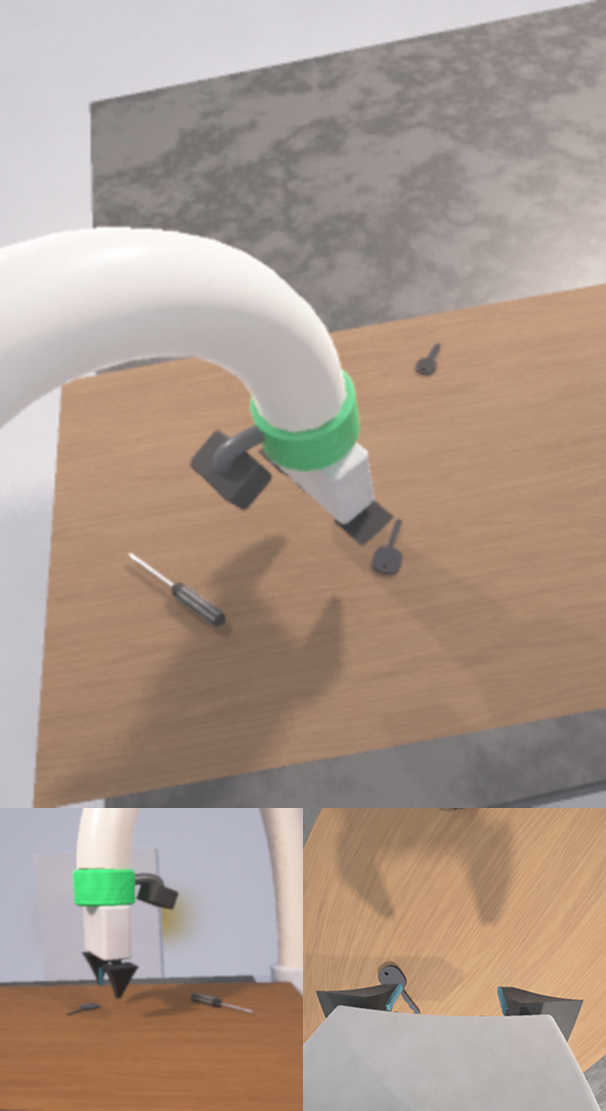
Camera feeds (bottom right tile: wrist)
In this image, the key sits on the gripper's left.
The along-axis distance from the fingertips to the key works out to 0.032 m.
